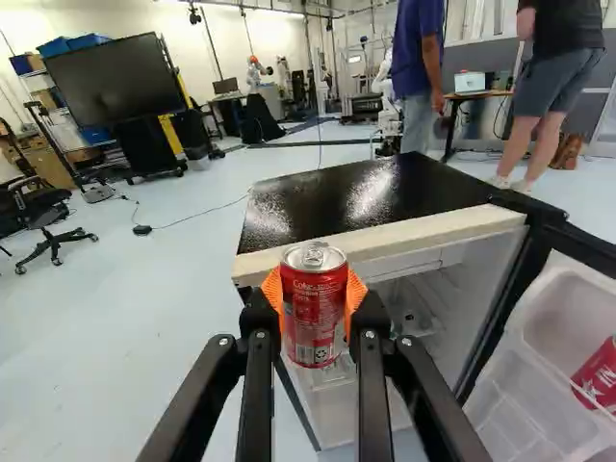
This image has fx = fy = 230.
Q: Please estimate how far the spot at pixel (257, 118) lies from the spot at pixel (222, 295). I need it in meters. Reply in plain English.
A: It's about 4.87 m.
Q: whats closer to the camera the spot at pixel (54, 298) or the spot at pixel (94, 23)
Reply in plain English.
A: Pretty sure it's the spot at pixel (54, 298).
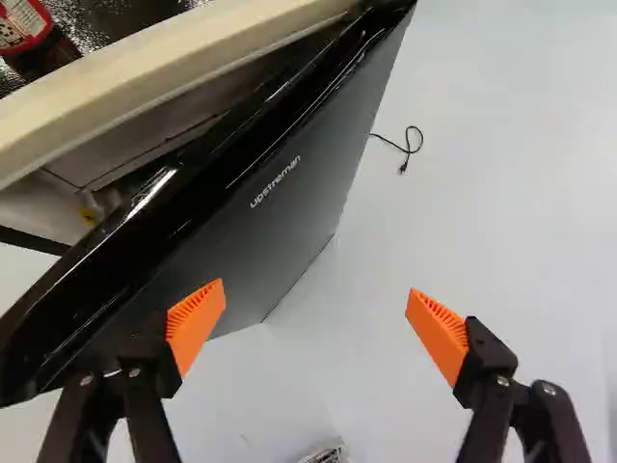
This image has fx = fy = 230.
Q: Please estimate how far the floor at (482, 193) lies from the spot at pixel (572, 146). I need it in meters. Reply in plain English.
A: It's about 0.65 m.
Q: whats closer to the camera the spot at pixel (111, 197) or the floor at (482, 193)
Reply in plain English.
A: Pretty sure it's the spot at pixel (111, 197).
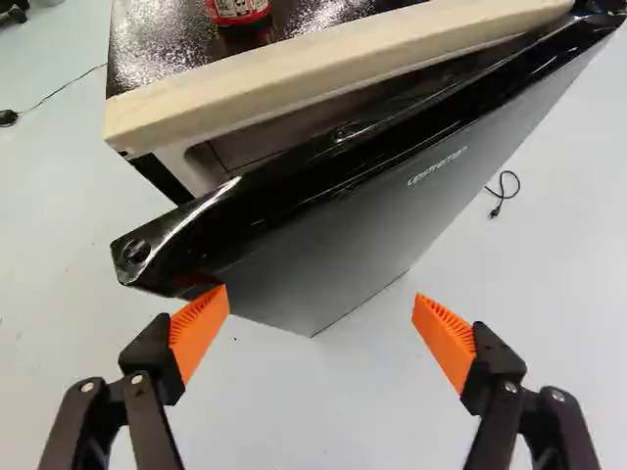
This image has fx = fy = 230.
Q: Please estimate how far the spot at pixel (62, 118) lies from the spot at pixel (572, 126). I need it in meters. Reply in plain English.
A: It's about 3.01 m.
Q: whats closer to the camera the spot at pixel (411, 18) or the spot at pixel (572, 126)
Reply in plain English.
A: Pretty sure it's the spot at pixel (411, 18).
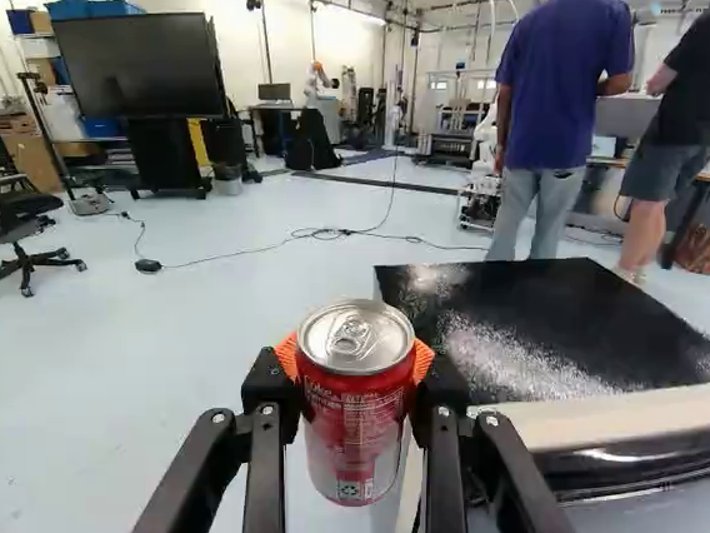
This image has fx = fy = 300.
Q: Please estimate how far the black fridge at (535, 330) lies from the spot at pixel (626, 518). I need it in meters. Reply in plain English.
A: It's about 0.23 m.
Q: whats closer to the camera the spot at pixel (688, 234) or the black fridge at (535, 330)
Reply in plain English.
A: Pretty sure it's the black fridge at (535, 330).
